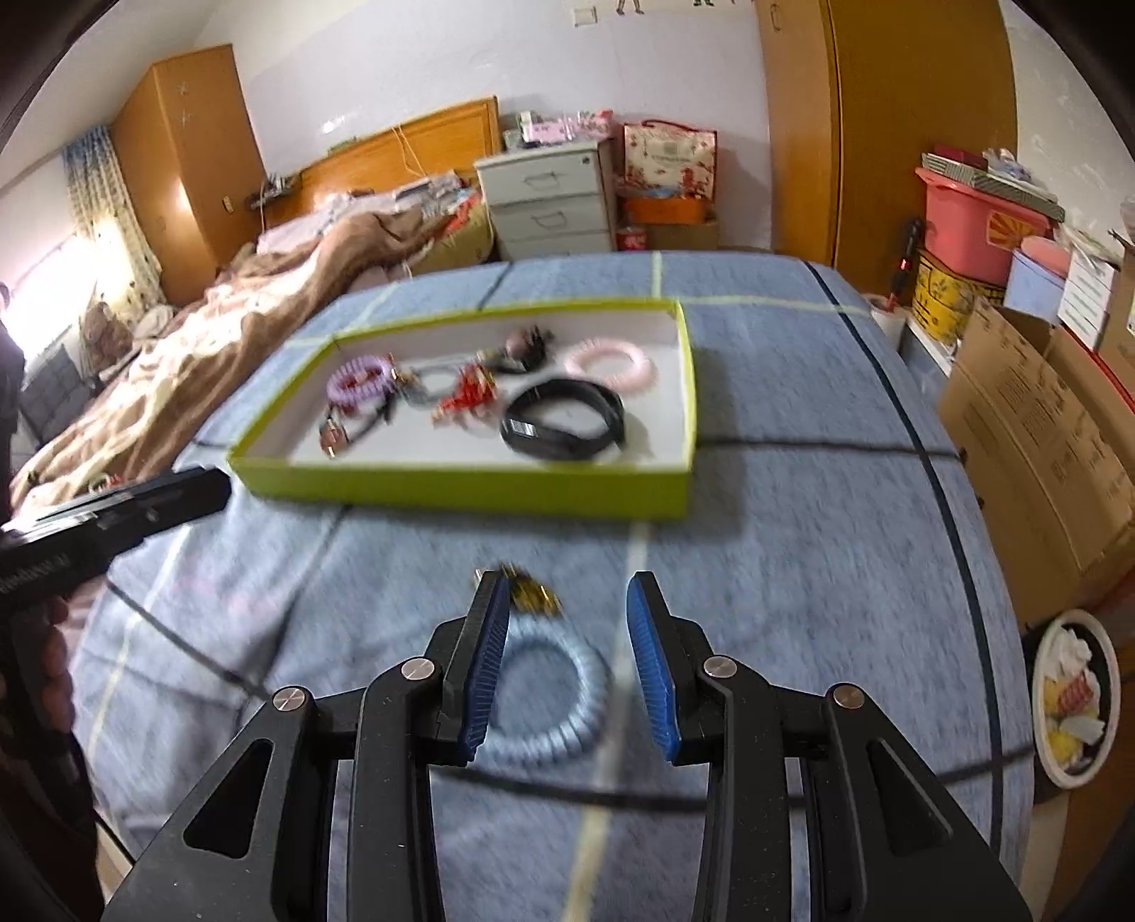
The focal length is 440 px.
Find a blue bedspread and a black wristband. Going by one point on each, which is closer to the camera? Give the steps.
Blue bedspread: pixel (829, 552), depth: about 15.4 cm
Black wristband: pixel (538, 440), depth: about 20.3 cm
Depths: 15.4 < 20.3
Answer: blue bedspread
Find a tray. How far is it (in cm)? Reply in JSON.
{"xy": [565, 488], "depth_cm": 17.4}
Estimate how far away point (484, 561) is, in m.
0.182
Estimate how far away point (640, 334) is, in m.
0.271
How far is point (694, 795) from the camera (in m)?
0.105
